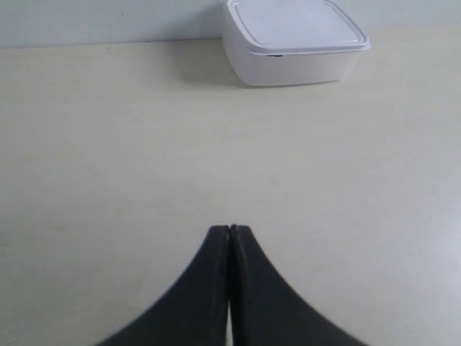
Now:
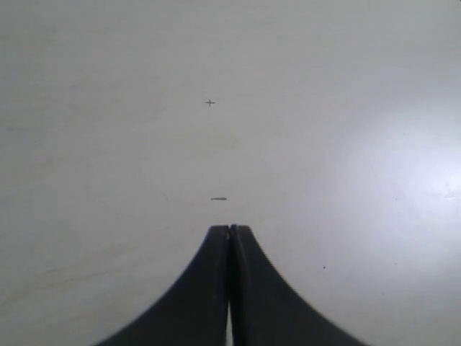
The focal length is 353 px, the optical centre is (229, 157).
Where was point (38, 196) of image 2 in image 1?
out of view
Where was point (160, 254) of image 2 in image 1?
out of view
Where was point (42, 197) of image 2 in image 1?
out of view
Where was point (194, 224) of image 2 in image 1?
out of view
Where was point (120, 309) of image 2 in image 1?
out of view
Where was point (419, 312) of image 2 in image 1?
out of view
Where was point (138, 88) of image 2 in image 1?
hidden
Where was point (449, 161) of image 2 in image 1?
out of view
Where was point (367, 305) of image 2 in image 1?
out of view
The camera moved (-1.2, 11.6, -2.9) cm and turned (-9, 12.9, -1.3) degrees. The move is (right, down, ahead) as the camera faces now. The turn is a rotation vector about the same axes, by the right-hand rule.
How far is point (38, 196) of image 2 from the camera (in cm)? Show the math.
In image 1: out of view, so can't triangulate
Estimated depth ~ 25.2 cm
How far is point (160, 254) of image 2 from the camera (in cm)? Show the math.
In image 1: out of view, so can't triangulate
Estimated depth ~ 25.9 cm
